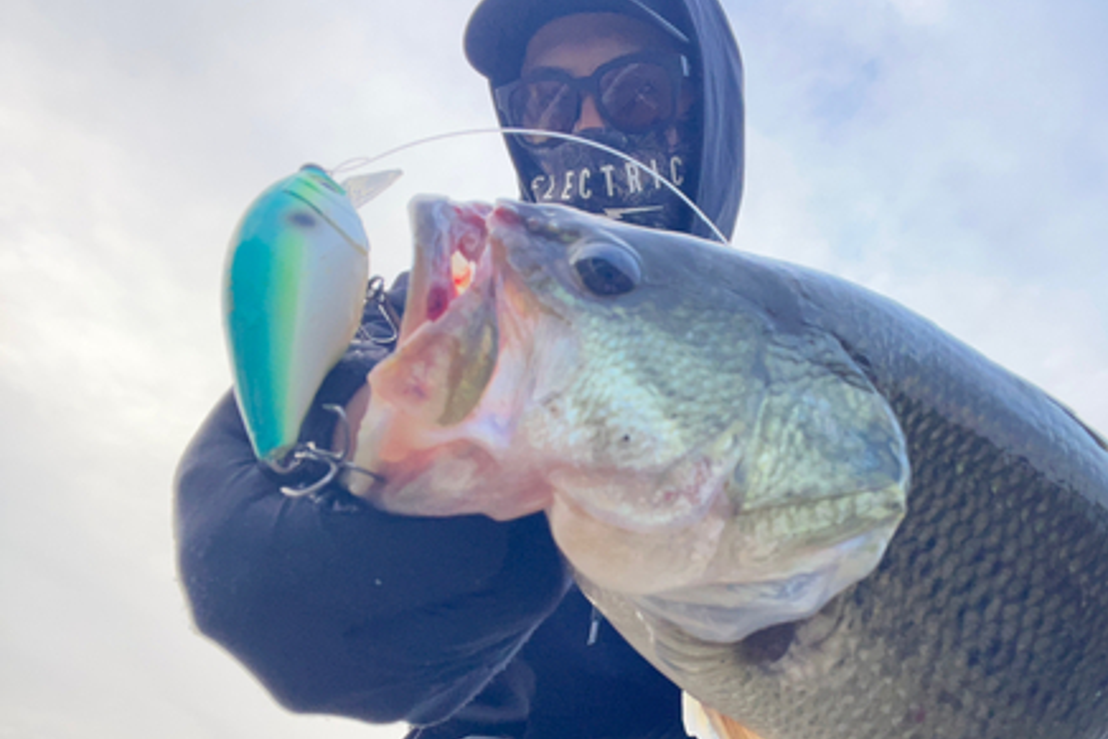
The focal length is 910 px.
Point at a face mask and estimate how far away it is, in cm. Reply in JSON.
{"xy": [618, 176], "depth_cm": 66.9}
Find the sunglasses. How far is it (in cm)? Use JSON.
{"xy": [608, 90], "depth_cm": 69.9}
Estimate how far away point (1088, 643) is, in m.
0.361
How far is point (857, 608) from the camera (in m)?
0.321
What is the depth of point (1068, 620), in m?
0.355
